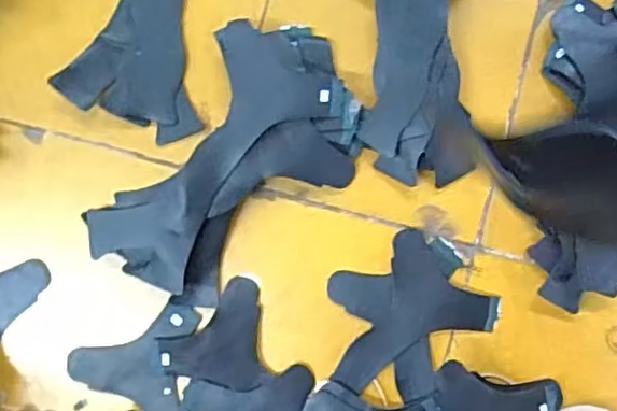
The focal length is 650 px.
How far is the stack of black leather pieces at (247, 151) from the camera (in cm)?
47.5
